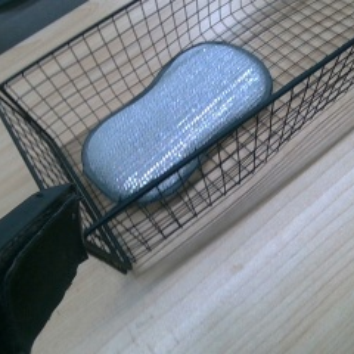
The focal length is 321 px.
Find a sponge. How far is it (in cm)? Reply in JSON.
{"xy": [179, 121], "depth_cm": 24.9}
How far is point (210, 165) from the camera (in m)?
0.250
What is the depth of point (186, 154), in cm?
23.7
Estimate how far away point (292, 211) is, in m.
0.221
